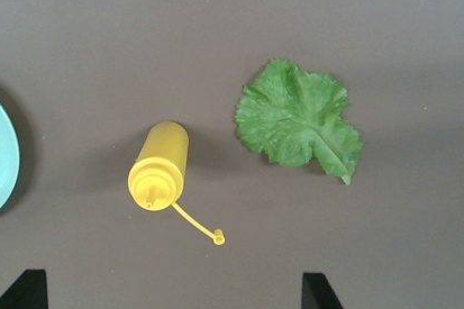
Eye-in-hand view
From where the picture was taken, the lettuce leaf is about 19.3 in away.
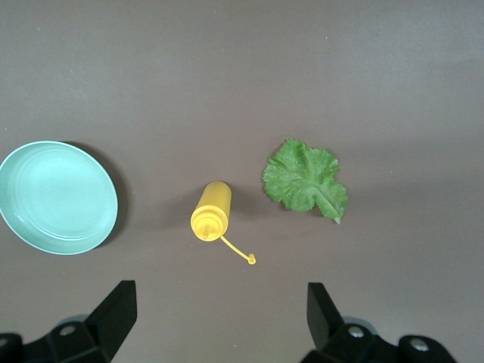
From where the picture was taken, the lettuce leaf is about 19.3 in away.
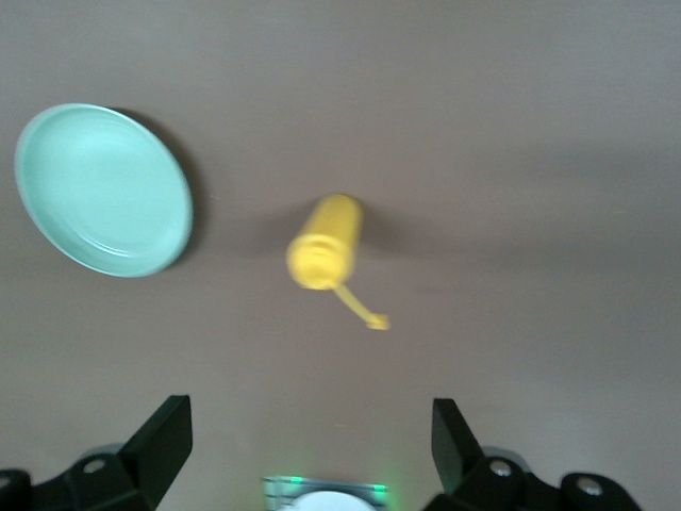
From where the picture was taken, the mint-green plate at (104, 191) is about 18.8 in away.
